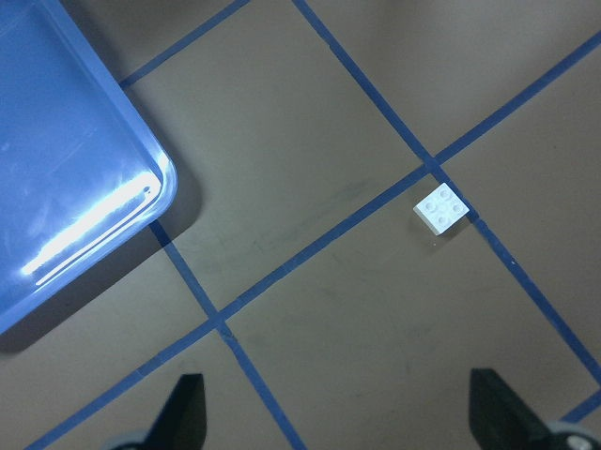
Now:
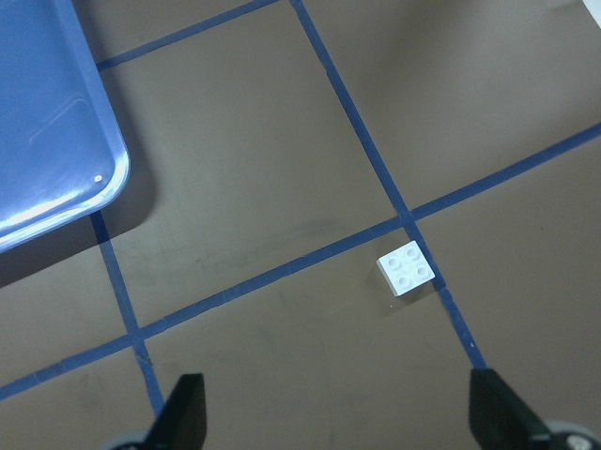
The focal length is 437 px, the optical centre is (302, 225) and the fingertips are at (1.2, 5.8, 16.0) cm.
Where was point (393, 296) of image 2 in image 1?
[434, 236]
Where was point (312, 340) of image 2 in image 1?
[371, 289]
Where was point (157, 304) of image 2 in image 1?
[228, 287]
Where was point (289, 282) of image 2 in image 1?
[340, 244]
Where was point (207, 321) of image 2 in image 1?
[275, 292]
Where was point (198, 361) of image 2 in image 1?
[276, 328]
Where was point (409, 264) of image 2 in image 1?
[444, 204]
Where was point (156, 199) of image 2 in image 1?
[203, 196]
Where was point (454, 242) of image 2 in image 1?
[479, 176]
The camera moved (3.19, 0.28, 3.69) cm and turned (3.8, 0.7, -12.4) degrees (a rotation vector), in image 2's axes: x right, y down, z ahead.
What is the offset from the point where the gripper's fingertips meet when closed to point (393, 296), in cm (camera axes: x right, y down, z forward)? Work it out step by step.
Same point in image 1: (434, 236)
Lens distortion: small
Corrected for the turn = (434, 236) rotated by (-3.8, -0.7, 12.4) degrees = (420, 292)
Shift in x = 420 - 393 = 27 px
Pixels from centre = 420 - 302 = 118 px
Depth = (focal length * move right - pixels from centre * move ahead) / shift = (437 * 3.19 - 118 * 3.69) / 27 = (1394.03 - 435.42) / 27 = 958.61 / 27 = 35.5 cm
Right of the camera = (x - centre x) * depth / focal length = (393 - 302) * 35.5 / 437 = 7.4 cm
Down from the camera = (y - centre y) * depth / focal length = (296 - 225) * 35.5 / 437 = 5.8 cm
From the fingertips = (right, down, depth) - fingertips = (7.4, 5.8, 35.5) - (1.2, 5.8, 16.0) = (6.2, 0.0, 19.5) cm
Between the fingers? no
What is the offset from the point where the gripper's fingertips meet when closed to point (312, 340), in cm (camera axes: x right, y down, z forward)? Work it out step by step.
Same point in image 1: (371, 289)
Lens distortion: small
Corrected for the turn = (371, 289) rotated by (-3.8, -0.7, 12.4) degrees = (348, 332)
Shift in x = 348 - 312 = 36 px
Pixels from centre = 348 - 302 = 46 px
Depth = (focal length * move right - pixels from centre * move ahead) / shift = (437 * 3.19 - 46 * 3.69) / 36 = (1394.03 - 169.74) / 36 = 1224.29 / 36 = 34.0 cm
Right of the camera = (x - centre x) * depth / focal length = (312 - 302) * 34.0 / 437 = 0.8 cm
Down from the camera = (y - centre y) * depth / focal length = (340 - 225) * 34.0 / 437 = 8.9 cm
From the fingertips = (right, down, depth) - fingertips = (0.8, 8.9, 34.0) - (1.2, 5.8, 16.0) = (-0.4, 3.1, 18.0) cm
Between the fingers? no
